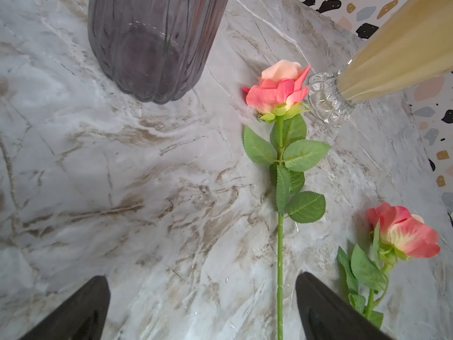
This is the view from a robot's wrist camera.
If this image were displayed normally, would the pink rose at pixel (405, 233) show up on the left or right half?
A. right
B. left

A.

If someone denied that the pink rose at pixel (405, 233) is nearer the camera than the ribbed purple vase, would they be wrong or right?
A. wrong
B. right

B.

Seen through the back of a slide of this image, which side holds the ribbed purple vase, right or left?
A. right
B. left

A.

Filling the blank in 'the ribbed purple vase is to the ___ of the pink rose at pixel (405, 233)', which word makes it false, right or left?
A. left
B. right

B.

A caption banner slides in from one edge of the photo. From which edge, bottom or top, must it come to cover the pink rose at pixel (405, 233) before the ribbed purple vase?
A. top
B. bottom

B.

